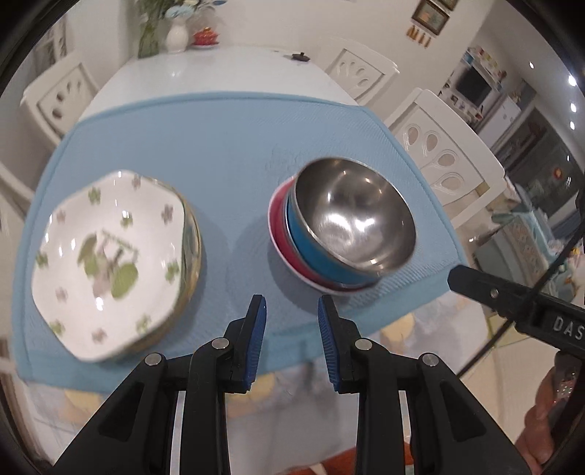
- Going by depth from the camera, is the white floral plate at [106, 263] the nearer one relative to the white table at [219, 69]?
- yes
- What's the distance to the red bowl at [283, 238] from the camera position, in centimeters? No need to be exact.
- 18 cm.
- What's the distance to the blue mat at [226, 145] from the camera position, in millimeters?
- I'd estimate 309 mm.
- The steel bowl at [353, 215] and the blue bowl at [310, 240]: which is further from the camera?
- the steel bowl
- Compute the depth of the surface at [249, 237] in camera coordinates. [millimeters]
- That's 248 mm.
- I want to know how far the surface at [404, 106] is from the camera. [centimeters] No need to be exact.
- The surface at [404, 106] sits about 48 cm away.
